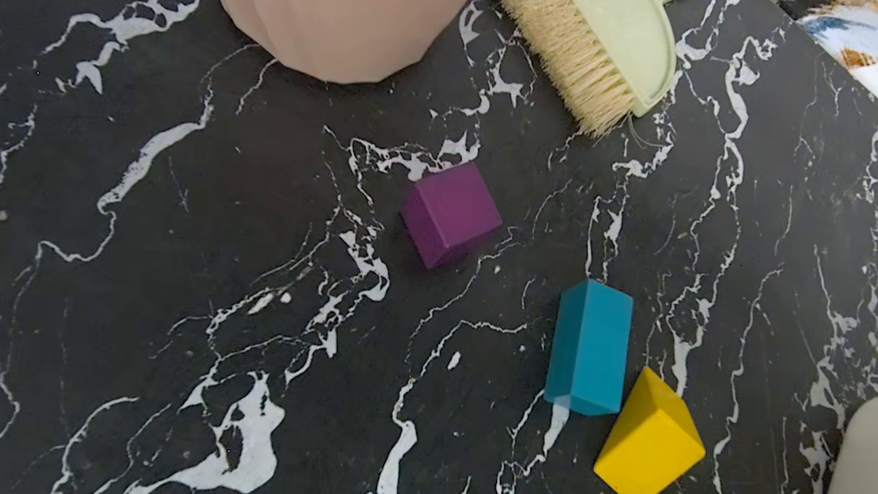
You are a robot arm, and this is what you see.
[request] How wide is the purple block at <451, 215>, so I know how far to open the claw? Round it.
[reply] 4 cm
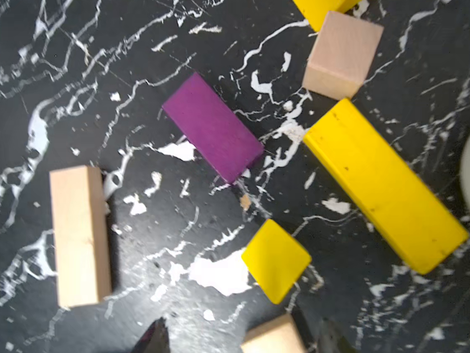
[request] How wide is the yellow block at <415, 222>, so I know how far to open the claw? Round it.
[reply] 3 cm
